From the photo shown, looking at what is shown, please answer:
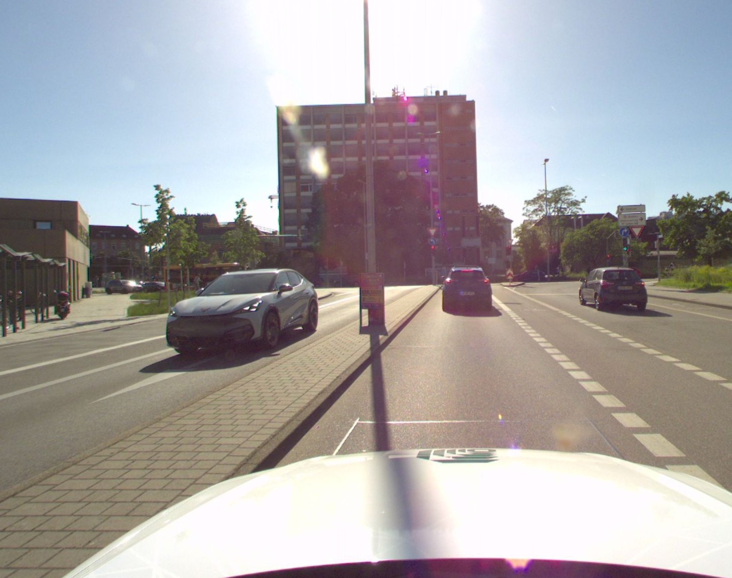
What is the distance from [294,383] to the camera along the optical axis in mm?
6292

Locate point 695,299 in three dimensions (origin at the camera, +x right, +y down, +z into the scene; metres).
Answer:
(13.40, 0.48, 17.78)

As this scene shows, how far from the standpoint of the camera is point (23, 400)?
23.5ft

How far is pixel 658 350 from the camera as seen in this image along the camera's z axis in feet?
26.8

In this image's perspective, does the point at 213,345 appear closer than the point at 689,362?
No

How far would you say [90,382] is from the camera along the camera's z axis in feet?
26.1

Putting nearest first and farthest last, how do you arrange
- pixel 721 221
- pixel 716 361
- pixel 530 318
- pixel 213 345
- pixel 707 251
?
pixel 716 361
pixel 213 345
pixel 530 318
pixel 707 251
pixel 721 221

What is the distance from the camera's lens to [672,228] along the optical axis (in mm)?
64640

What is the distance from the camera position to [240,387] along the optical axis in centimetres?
611

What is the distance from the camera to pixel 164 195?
25.2m

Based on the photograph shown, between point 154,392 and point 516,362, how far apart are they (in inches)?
202

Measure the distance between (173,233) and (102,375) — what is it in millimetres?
17700

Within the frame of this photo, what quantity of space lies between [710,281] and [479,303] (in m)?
17.1

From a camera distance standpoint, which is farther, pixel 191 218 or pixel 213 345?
pixel 191 218

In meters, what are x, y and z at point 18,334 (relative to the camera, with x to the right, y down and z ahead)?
(-10.08, 1.28, 16.59)

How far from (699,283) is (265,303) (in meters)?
24.7

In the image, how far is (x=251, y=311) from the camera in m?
9.95

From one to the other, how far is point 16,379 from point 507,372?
774 cm

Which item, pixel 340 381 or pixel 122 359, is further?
pixel 122 359

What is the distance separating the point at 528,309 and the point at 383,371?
1105 cm

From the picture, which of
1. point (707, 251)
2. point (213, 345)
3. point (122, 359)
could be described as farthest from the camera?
point (707, 251)

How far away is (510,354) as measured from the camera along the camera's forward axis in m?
8.33

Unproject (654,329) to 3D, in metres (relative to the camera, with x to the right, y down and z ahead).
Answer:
(7.02, 0.99, 10.82)
